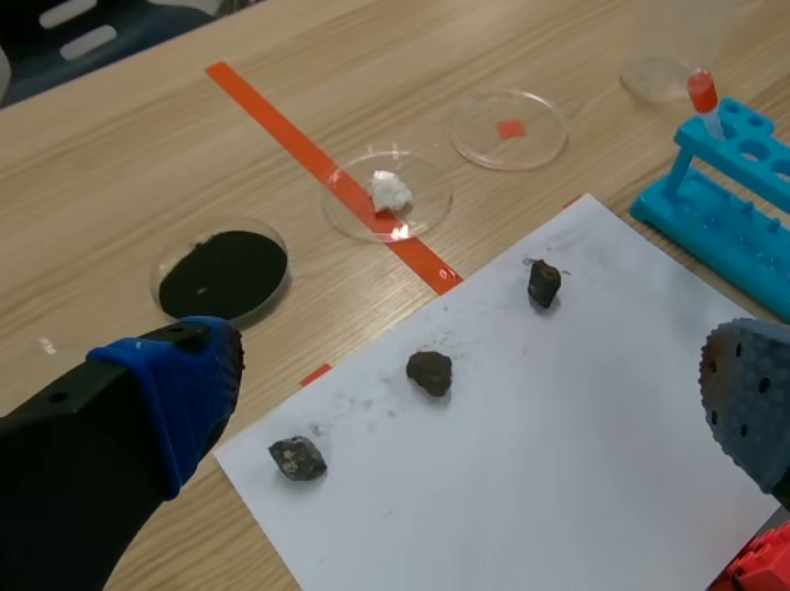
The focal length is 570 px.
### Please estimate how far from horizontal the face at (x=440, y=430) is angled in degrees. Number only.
0

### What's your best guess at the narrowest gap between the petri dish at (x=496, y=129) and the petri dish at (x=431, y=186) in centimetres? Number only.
2.6

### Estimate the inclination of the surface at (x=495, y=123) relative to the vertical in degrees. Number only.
90

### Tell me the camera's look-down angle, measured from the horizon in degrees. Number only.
53

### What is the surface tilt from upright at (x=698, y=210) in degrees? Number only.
88

